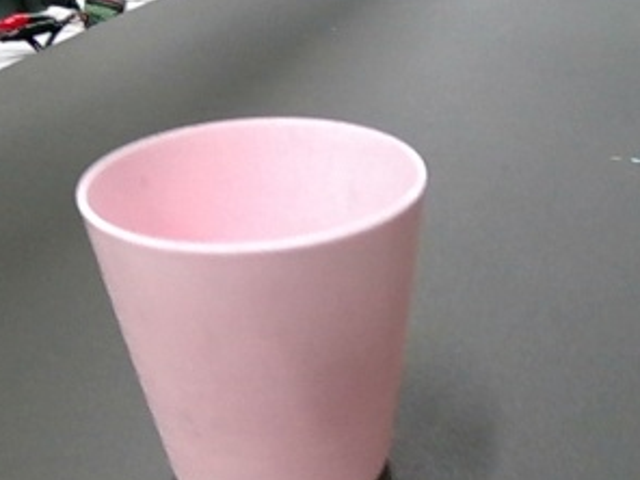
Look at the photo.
The picture puts point x=621, y=405 at a depth of 0.23 m.
The depth at point x=541, y=437 is 0.22 m.
Point x=331, y=102 lies at roughly 0.51 m from the camera.
Taking depth into account, point x=621, y=405 and point x=331, y=102 are 0.32 m apart.
Straight-line distance, point x=70, y=85 to point x=541, y=437: 0.44 m.
Checking point x=70, y=85 against point x=200, y=16, the one with less depth is point x=70, y=85.
From where the picture was taken, point x=617, y=269 is about 0.31 m away.
In camera coordinates, point x=323, y=338 has a depth of 0.17 m.
